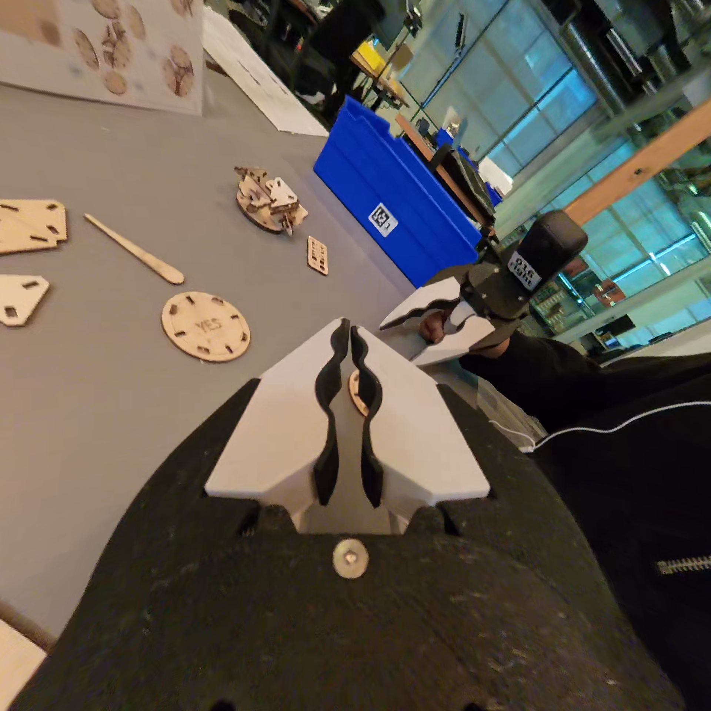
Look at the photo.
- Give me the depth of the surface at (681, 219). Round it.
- Around 449cm
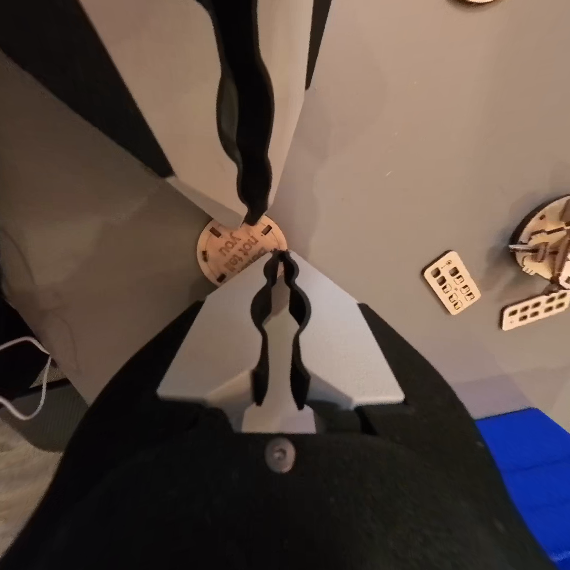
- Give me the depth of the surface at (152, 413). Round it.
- Around 6cm
